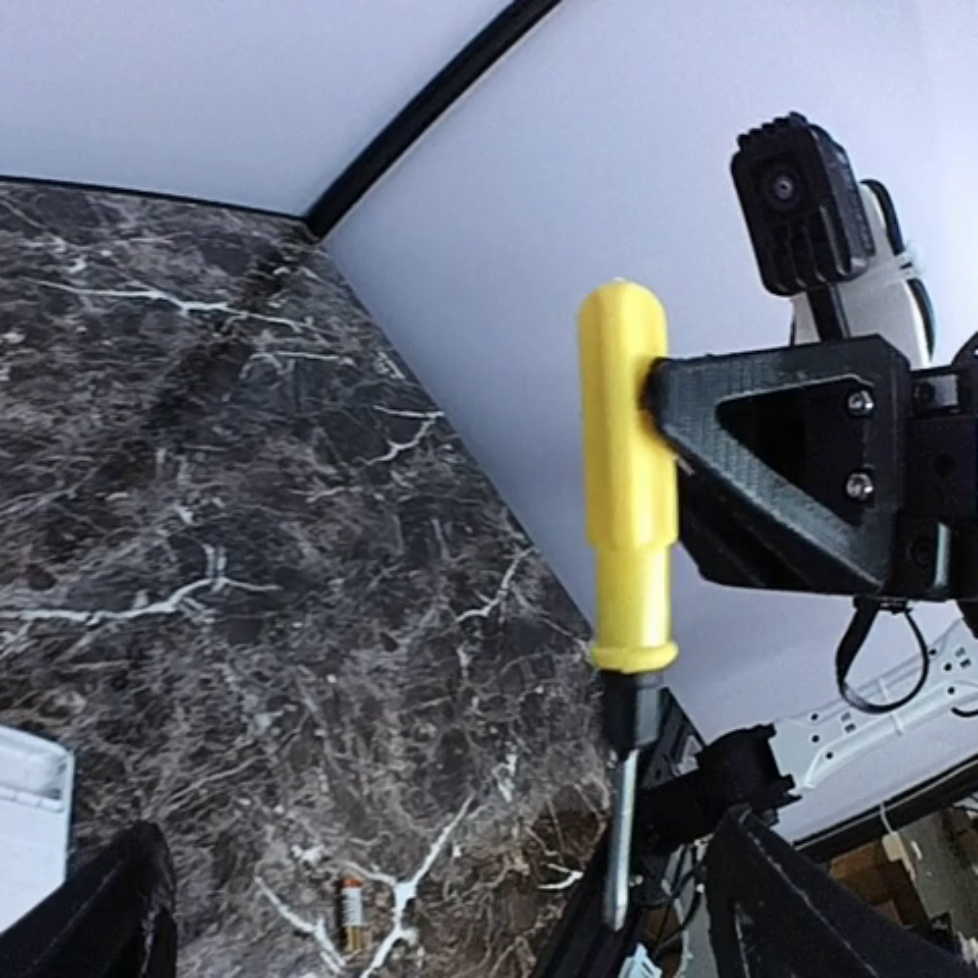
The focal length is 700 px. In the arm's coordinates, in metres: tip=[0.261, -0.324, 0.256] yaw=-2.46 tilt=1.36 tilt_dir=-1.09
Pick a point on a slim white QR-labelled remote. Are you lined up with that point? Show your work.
Slim white QR-labelled remote: at (3, 850)
Going straight down, the gripper lands at: (28, 960)
Gap right in the picture ≈ -0.026 m
Gap up in the picture ≈ 0.038 m
Picture right, in the arm's axes = (cos(yaw), sin(yaw)) = (cos(-2.46), sin(-2.46)) = (-0.777, -0.630)
Picture up, in the arm's axes = (-sin(yaw), cos(yaw)) = (0.630, -0.777)
Move = gap right × picture right + gap up × picture up = -0.026 × (-0.777, -0.630) + 0.038 × (0.630, -0.777) = (0.044, -0.013) m
Target = tip + move = (0.261, -0.324) + (0.044, -0.013) = (0.305, -0.337) m
Distance to move = √(0.044² + (-0.013)²) = 0.046 m
Lined up (within 0.02 m)? 0.046 ≥ 0.02, so no
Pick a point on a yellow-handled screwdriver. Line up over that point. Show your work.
Yellow-handled screwdriver: at (632, 494)
Going straight down, the gripper lands at: (28, 960)
Gap right in the picture ≈ 0.020 m
Gap up in the picture ≈ 0.069 m
Picture right, in the arm's axes = (cos(yaw), sin(yaw)) = (cos(-2.46), sin(-2.46)) = (-0.777, -0.630)
Picture up, in the arm's axes = (-sin(yaw), cos(yaw)) = (0.630, -0.777)
Move = gap right × picture right + gap up × picture up = 0.020 × (-0.777, -0.630) + 0.069 × (0.630, -0.777) = (0.028, -0.066) m
Target = tip + move = (0.261, -0.324) + (0.028, -0.066) = (0.289, -0.390) m
Distance to move = √(0.028² + (-0.066)²) = 0.072 m
Lined up already (within 0.02 m)? 0.072 ≥ 0.02, so no
